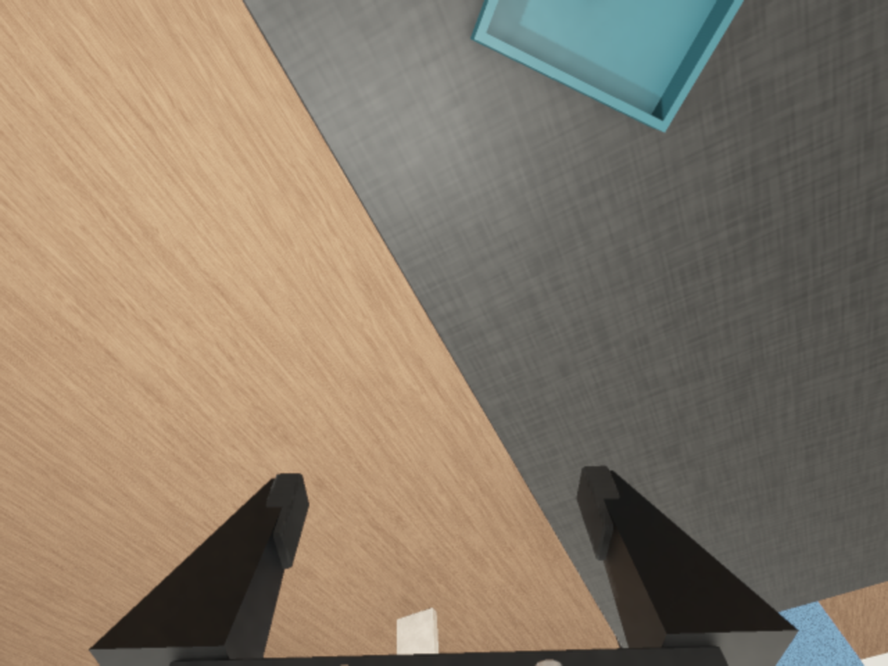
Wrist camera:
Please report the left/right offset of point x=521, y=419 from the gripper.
3.7 in to the right
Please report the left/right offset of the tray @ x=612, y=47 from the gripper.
5.1 in to the right
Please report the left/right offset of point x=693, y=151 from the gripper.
8.4 in to the right
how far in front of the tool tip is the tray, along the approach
12.3 in
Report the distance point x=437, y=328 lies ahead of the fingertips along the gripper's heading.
12.5 in
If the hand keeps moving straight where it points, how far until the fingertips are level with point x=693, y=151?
12.6 in
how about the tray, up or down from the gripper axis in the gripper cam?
Up
